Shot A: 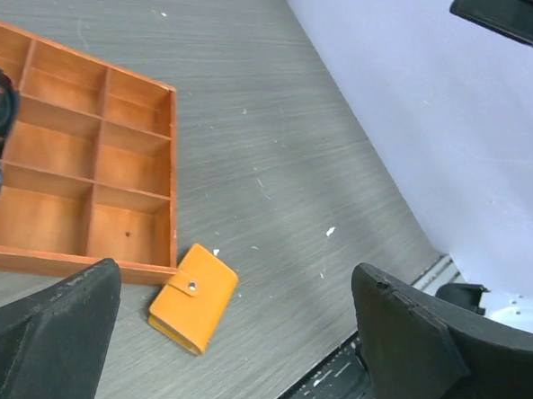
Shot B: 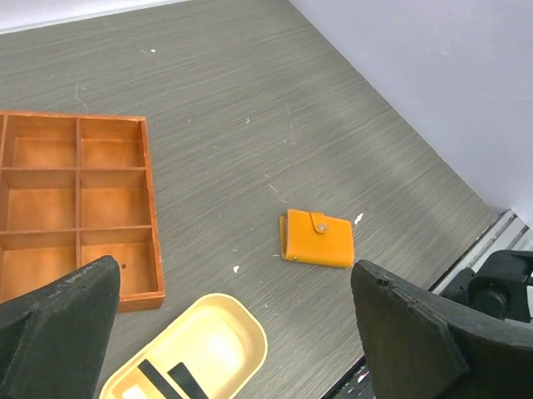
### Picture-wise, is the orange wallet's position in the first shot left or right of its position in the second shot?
left

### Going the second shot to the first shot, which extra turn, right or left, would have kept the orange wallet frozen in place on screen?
left

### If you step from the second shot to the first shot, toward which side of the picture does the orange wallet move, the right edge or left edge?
left edge

